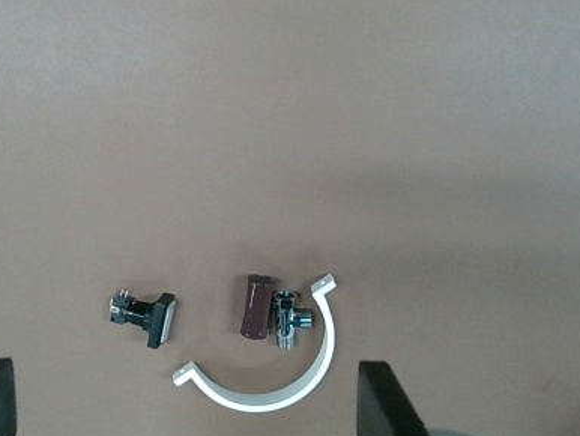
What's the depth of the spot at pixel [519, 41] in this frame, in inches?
~23.7 inches.
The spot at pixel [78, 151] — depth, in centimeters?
~57.6 centimeters.
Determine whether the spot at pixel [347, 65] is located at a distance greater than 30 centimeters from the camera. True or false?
True.
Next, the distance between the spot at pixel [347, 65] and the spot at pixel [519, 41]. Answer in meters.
~0.174 meters.
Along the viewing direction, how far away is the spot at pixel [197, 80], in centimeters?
~57.4 centimeters.
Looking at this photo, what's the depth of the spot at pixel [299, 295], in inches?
~24.8 inches.
